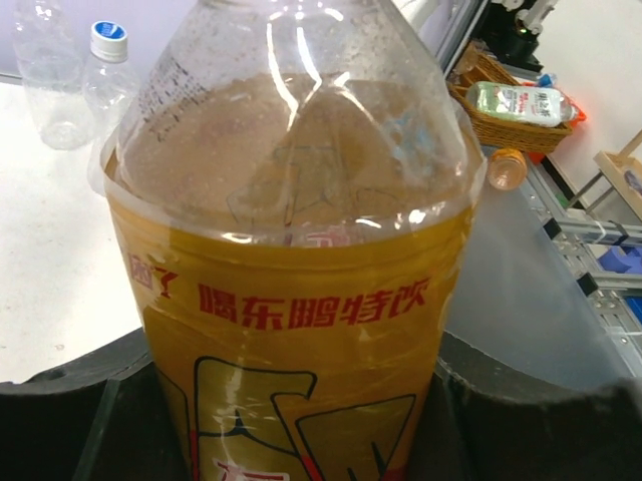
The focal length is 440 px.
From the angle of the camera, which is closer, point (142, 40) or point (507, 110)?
point (142, 40)

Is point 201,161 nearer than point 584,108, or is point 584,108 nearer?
point 201,161

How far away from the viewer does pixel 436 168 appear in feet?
0.210

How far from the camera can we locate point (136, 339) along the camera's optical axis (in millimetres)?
95

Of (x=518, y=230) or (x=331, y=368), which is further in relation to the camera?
(x=518, y=230)

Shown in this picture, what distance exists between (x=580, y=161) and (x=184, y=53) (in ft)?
9.062

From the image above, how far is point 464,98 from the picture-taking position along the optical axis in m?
0.881

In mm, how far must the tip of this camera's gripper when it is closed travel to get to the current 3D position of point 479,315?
507

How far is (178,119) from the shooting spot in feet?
0.206

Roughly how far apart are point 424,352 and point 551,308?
0.666m

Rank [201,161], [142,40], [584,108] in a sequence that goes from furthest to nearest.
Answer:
1. [584,108]
2. [142,40]
3. [201,161]

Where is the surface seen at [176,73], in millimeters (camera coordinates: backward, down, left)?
(-65, -25, 22)

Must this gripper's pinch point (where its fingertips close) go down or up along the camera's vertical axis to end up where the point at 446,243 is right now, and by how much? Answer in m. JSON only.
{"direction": "up", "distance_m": 0.018}

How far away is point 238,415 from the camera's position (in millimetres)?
71

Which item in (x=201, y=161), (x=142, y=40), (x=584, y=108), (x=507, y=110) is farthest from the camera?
(x=584, y=108)

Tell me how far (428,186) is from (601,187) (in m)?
2.570

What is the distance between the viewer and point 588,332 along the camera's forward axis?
641 millimetres

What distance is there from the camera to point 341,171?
0.059 metres

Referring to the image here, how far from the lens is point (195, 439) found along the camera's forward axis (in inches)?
3.18

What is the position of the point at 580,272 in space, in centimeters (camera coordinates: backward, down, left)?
(-71.6, 5.2, -42.9)

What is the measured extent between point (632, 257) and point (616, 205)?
5.226 feet

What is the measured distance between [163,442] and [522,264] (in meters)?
0.705

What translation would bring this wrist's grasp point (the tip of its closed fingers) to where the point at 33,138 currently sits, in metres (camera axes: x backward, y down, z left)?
(-0.406, -0.151, 0.366)

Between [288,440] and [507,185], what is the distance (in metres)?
0.788

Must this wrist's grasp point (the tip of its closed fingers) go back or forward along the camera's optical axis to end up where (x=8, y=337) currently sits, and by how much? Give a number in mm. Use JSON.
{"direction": "forward", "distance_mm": 245}

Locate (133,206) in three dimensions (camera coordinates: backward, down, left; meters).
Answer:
(-0.061, -0.005, 0.027)

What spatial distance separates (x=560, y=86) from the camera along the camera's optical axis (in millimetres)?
2465
